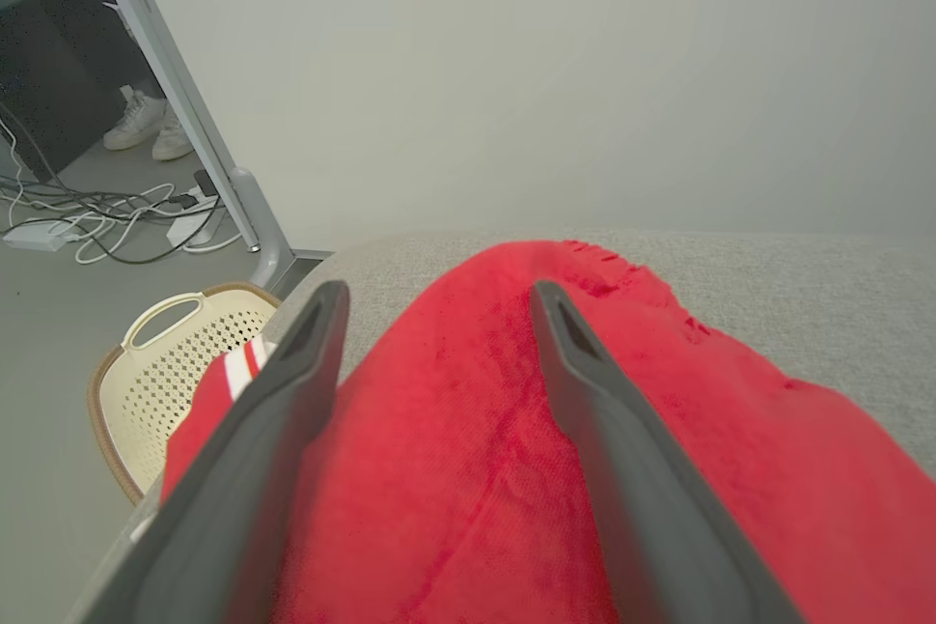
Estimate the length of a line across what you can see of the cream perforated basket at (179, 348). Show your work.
Actual size: about 24.9 cm
Endpoints: (103, 456), (224, 285)
Size in pixels = sqrt((224 - 103)^2 + (456 - 285)^2) = 209 px
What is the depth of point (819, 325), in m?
0.22
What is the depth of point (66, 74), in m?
1.38
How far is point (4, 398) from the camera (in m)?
0.81
